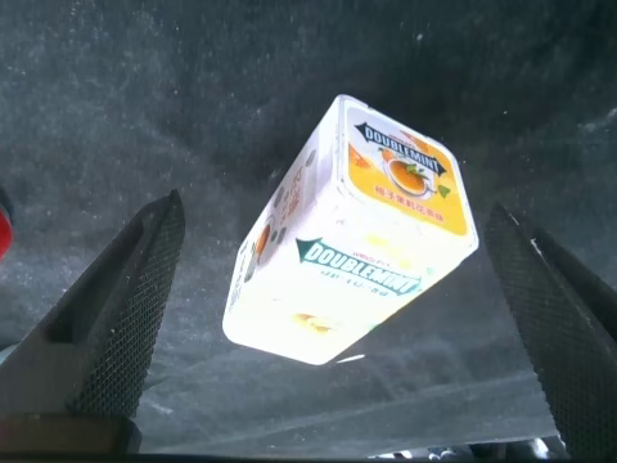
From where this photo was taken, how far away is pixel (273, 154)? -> Maybe 0.127 m.
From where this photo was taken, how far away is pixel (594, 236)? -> Maybe 0.144 m.
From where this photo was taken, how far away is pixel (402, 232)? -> Maybe 0.091 m.
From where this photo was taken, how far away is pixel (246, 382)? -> Maybe 0.263 m.
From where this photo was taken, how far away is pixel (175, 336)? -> Maybe 0.222 m.
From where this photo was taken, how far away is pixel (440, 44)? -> Maybe 0.099 m.
